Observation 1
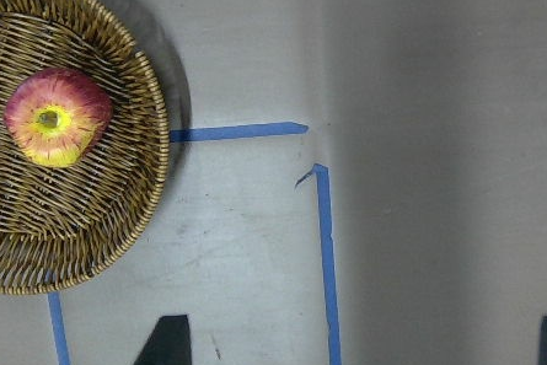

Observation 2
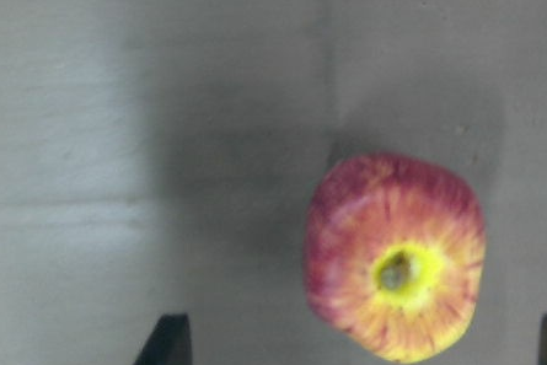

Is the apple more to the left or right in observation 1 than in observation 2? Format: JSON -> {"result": "left"}
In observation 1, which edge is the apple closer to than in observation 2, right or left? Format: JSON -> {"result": "left"}
